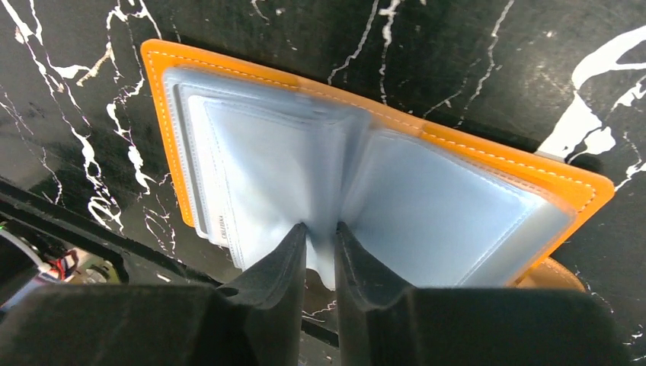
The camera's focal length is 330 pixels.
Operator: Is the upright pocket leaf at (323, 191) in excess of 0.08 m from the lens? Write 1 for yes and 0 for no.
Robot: 1
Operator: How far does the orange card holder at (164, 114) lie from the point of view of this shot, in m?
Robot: 0.141
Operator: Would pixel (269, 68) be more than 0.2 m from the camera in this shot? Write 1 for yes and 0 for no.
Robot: 0
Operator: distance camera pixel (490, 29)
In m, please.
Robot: 0.085
